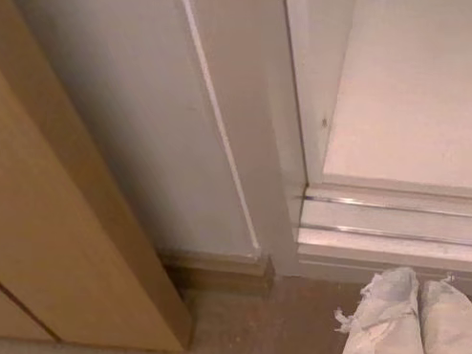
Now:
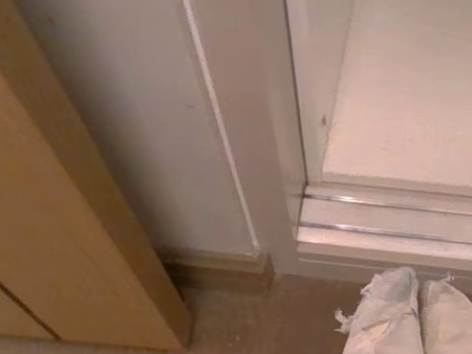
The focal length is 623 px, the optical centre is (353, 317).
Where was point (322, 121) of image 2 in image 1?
[322, 122]
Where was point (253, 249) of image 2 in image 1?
[254, 250]
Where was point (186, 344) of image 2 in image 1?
[187, 346]
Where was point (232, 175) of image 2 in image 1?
[233, 177]
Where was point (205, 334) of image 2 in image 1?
[206, 335]
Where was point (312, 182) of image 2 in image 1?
[313, 184]
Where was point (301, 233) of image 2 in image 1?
[301, 235]
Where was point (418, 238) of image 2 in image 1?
[419, 240]
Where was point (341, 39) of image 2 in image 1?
[341, 41]
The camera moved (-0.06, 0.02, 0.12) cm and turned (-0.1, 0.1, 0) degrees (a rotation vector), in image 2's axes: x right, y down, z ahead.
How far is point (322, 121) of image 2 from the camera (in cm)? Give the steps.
In image 1: (322, 122)
Lens distortion: small
Without the rotation = (322, 122) rotated by (0.1, -0.1, 0) degrees = (321, 121)
Parallax in x = 321 - 322 = -1 px, too small to triangulate
Depth ≈ 74.4 cm
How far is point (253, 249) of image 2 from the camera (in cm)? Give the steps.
In image 1: (254, 250)
Lens distortion: small
Without the rotation = (254, 250) rotated by (0.1, -0.1, 0) degrees = (253, 249)
Parallax in x = 253 - 253 = 0 px, too small to triangulate
Depth ≈ 74.2 cm
